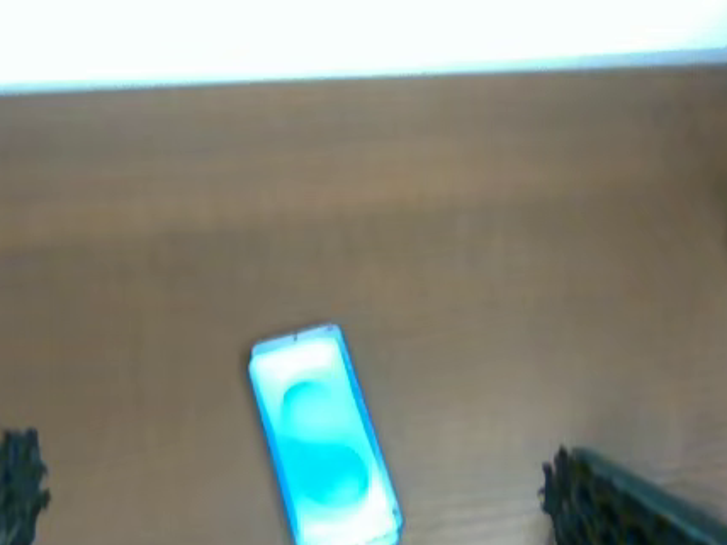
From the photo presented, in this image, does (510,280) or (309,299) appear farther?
(510,280)

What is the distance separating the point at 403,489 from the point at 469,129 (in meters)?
0.329

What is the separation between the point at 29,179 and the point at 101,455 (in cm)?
22.2

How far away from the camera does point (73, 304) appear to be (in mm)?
387

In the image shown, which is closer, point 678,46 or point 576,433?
point 576,433

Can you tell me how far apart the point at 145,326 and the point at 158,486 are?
11.4cm

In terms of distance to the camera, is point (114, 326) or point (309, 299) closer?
point (114, 326)

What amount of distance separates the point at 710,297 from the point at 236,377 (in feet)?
1.441

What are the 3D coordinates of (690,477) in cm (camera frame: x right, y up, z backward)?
(26.4, -16.8, -47.3)

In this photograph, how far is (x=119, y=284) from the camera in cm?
40.1

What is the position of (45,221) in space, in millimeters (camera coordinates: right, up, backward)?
(-246, 39, -401)

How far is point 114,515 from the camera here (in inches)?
13.79

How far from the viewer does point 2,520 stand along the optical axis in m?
0.081

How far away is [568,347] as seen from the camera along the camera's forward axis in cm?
48.4

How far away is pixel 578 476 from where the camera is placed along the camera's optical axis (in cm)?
9.4

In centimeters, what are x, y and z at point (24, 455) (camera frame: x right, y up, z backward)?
(-5.8, -3.2, -8.8)

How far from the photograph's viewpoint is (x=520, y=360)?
468mm

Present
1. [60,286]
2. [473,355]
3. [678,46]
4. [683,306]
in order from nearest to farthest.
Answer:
[60,286], [473,355], [683,306], [678,46]

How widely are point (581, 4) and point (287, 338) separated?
0.421 metres

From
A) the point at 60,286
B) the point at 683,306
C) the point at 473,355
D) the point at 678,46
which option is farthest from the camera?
the point at 678,46

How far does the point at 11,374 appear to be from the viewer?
360 mm

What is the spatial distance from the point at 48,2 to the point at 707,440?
0.633 m

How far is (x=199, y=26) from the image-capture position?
449mm
